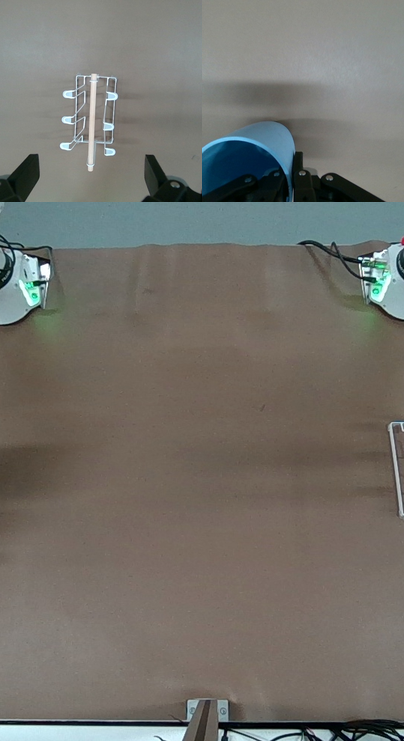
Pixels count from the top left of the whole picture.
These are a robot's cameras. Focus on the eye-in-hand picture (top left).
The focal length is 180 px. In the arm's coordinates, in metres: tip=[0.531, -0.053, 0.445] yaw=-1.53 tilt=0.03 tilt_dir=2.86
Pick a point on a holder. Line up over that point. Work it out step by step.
Holder: pixel (90, 120)
Going straight down, the gripper lands at: (101, 100)
Offset right in the image ≈ -0.023 m
Offset up in the image ≈ -0.025 m
Image right, in the arm's axes = (cos(yaw), sin(yaw)) = (cos(-1.53), sin(-1.53)) = (0.041, -0.999)
Image up, in the arm's axes = (-sin(yaw), cos(yaw)) = (0.999, 0.041)
Move = offset right × image right + offset up × image up = -0.023 × (0.041, -0.999) + (-0.025) × (0.999, 0.041) = (-0.026, 0.022) m
New position = tip + move = (0.531, -0.053) + (-0.026, 0.022) = (0.505, -0.031) m
Length of the move = √((-0.026)² + 0.022²) = 0.034 m
Already lined up (within 0.02 m)? 0.034 ≥ 0.02, so no
